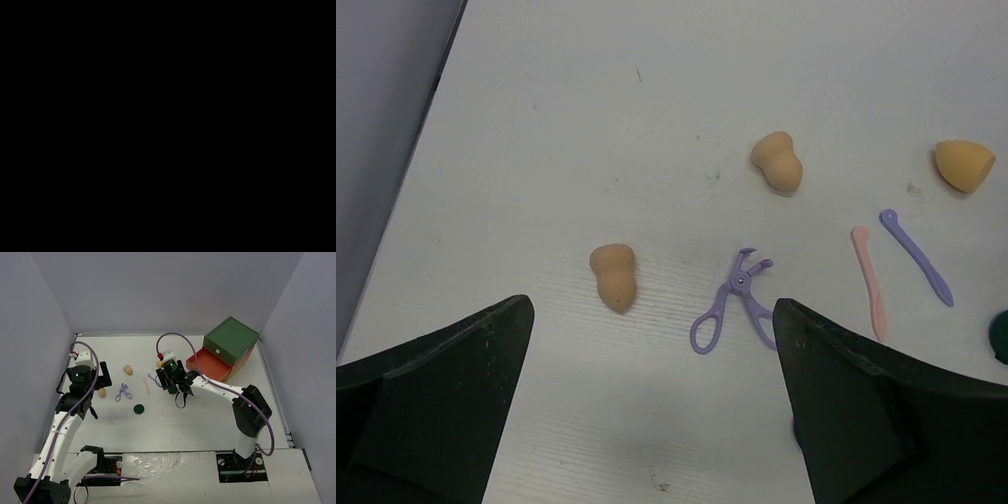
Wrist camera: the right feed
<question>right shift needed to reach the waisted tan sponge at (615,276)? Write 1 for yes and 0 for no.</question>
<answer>0</answer>
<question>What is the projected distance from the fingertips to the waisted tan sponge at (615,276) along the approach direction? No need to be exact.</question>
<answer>5 inches</answer>
